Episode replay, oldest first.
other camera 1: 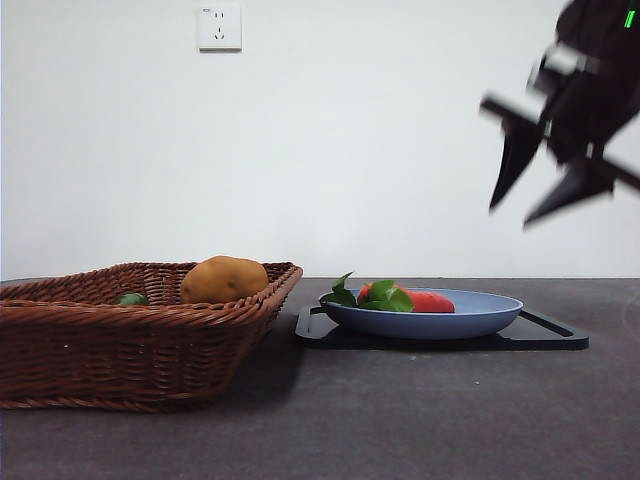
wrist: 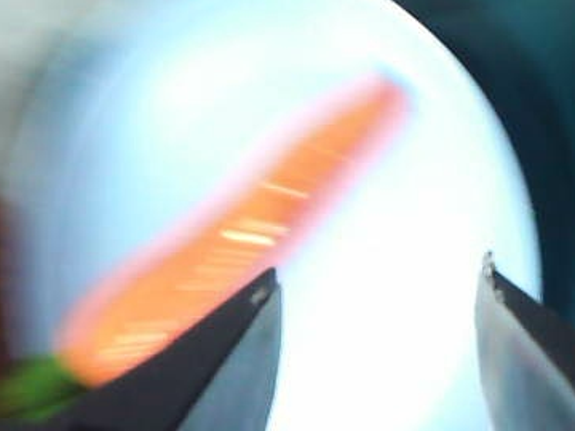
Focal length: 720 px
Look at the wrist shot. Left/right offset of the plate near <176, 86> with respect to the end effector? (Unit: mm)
left 76 mm
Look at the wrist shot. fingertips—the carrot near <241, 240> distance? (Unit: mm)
118 mm
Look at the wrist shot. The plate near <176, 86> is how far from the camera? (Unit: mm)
266 mm
